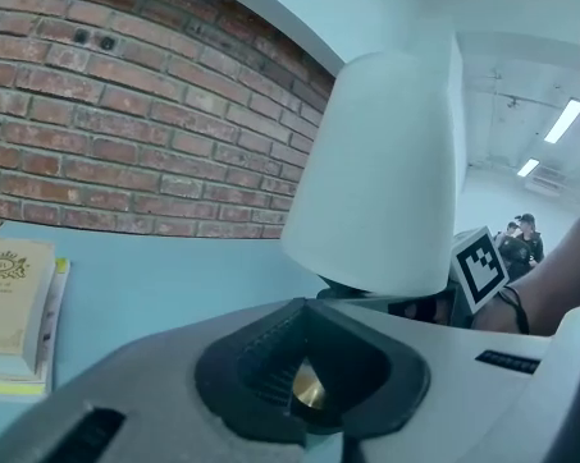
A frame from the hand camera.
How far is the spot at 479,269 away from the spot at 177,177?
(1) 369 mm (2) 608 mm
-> 2
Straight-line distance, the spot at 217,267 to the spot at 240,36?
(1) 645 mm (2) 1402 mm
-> 1
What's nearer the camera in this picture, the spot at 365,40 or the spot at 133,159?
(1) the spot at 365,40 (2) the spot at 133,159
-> 2
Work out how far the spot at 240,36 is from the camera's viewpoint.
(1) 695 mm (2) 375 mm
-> 2
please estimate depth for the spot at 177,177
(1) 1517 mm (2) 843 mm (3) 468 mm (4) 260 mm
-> 3
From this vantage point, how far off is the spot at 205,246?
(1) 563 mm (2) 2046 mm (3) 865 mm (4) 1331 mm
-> 1
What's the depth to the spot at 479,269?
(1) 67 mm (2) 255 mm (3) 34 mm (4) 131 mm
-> 4
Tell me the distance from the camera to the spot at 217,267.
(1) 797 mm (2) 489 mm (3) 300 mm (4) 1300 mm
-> 2
